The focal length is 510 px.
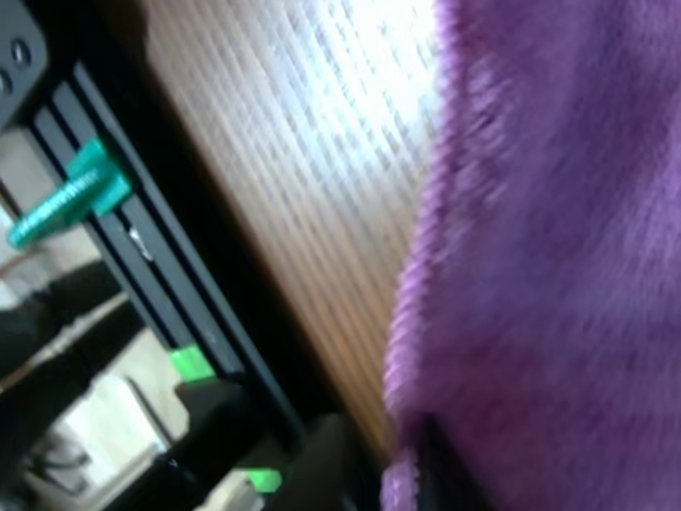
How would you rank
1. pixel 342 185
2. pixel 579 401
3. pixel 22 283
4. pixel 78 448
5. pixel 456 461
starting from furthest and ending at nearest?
pixel 78 448, pixel 22 283, pixel 342 185, pixel 579 401, pixel 456 461

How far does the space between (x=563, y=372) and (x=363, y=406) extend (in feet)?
0.328

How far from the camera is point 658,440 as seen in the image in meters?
0.130

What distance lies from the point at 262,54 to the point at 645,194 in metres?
0.117

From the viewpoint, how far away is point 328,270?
0.186 meters

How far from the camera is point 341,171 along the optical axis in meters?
0.165

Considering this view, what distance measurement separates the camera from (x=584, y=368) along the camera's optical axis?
12.6 centimetres

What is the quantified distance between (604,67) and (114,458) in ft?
8.503

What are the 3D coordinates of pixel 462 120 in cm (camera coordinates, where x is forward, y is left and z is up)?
(10.7, -2.6, 2.9)

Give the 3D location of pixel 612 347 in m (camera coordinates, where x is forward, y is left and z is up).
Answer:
(0.125, -0.069, -0.024)

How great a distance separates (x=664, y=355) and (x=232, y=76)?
0.501ft

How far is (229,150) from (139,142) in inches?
1.31

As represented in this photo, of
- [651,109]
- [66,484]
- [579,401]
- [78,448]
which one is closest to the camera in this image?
[651,109]

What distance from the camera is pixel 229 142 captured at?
0.185 metres

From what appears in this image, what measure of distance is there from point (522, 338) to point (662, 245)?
0.039 metres

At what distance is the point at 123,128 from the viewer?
187mm

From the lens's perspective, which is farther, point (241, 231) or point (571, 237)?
point (241, 231)

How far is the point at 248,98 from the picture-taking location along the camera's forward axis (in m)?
0.172

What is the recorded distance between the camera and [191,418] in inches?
9.53

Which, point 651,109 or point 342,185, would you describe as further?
point 342,185

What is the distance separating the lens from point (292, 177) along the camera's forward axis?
177 mm

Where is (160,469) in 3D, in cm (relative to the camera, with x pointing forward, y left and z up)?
(19.4, 6.7, -8.0)

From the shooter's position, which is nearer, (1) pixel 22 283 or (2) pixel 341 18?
(2) pixel 341 18
